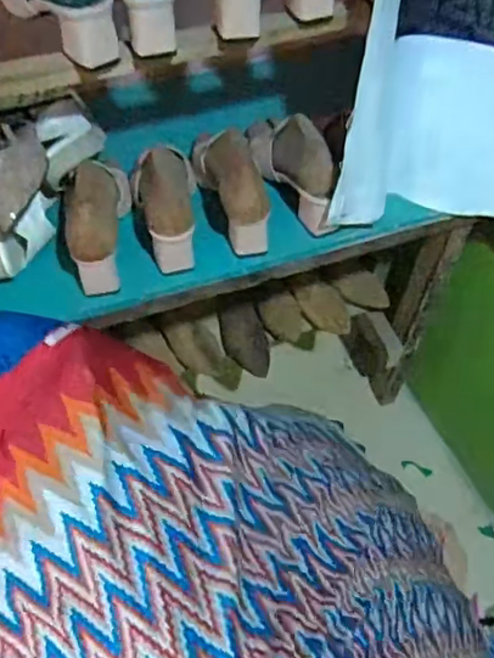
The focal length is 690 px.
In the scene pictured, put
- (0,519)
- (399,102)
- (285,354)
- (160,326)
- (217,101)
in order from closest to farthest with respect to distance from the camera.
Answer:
(0,519) → (399,102) → (217,101) → (160,326) → (285,354)

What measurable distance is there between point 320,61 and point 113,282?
1.574 ft

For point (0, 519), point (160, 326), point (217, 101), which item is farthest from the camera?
point (160, 326)

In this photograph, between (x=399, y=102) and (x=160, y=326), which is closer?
(x=399, y=102)

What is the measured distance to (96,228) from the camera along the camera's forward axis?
2.540ft

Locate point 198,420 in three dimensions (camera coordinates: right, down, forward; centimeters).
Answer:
(-5.1, 9.6, 72.6)

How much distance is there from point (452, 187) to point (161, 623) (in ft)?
2.304

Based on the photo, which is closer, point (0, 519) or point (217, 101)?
point (0, 519)

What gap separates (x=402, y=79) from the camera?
86.3cm

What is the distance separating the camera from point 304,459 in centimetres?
77.5

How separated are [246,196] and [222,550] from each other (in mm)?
431

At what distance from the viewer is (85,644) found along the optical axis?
0.539 m

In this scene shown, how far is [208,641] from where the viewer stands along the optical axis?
19.33 inches

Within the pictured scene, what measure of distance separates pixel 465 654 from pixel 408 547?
0.119 metres

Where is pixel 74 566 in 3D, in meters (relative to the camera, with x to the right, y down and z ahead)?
(-0.150, 0.206, 0.594)

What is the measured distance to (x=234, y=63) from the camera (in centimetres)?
113.9

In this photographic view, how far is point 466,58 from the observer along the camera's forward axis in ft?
2.769

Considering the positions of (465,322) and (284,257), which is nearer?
(284,257)

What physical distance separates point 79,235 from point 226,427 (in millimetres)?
270

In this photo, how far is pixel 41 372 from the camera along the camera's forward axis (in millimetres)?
752

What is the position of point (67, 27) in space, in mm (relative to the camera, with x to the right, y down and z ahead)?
(-181, -304, 701)

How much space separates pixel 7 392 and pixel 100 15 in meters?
0.405

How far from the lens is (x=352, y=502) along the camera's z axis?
73.9 centimetres
